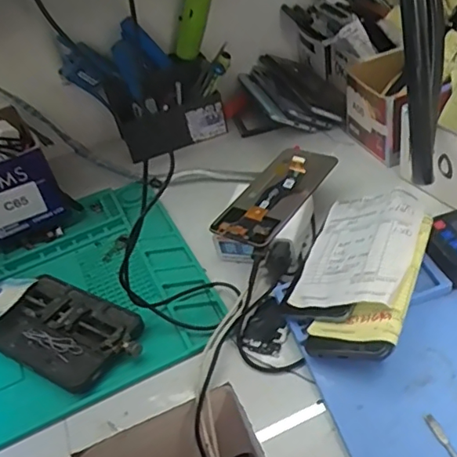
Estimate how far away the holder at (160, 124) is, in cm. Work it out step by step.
Edge pixels: (117, 127), (219, 93)
Actual span ≈ 14.9 cm
Span in the image = √((219 − 117)² + (127 − 93)²) = 108 px
Focal length ≈ 550 px
Distance from the camera = focal length × actual span / span in the image = 550 × 14.9 / 108 = 75.9 cm
